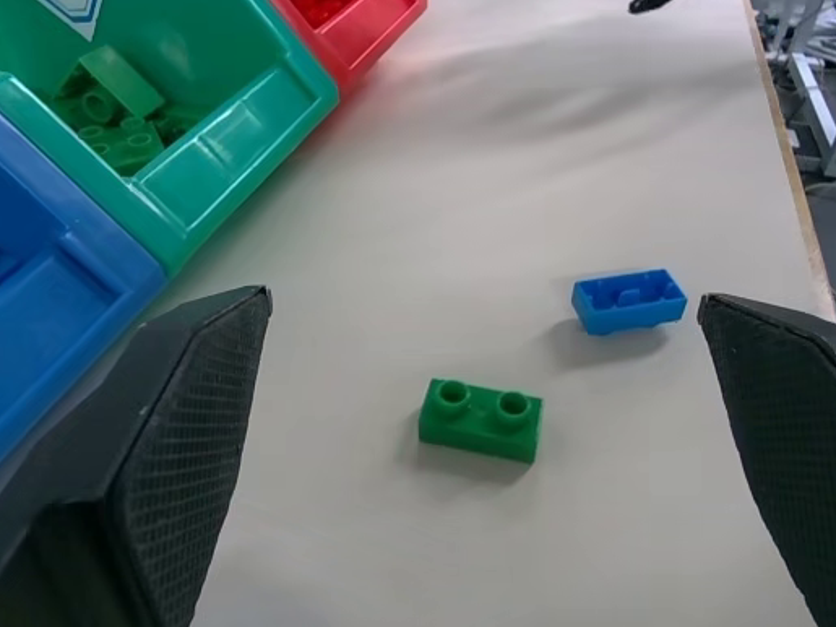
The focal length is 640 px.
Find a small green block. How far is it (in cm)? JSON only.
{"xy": [101, 78], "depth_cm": 27.0}
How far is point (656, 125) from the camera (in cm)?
30.6
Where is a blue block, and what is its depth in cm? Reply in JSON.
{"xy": [633, 301], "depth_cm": 20.5}
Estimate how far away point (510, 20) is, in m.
0.41
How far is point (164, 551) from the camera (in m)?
0.06
